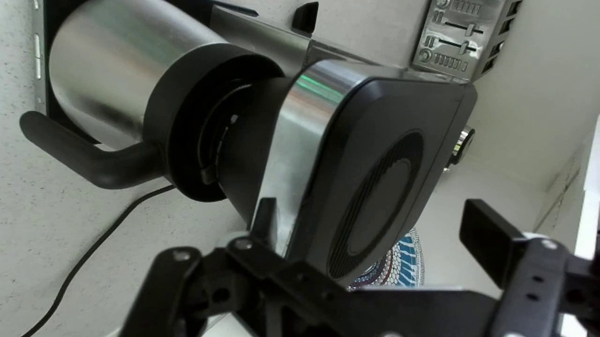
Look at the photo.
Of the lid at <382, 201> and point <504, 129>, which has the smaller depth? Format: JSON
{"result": "lid at <382, 201>"}
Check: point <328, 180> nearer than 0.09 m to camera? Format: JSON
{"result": false}
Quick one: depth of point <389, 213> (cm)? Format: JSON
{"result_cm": 26.2}
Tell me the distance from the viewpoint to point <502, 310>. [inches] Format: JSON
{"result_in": 3.0}
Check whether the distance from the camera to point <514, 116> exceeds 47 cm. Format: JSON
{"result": true}
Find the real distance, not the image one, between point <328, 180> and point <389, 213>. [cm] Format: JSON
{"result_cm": 11.9}
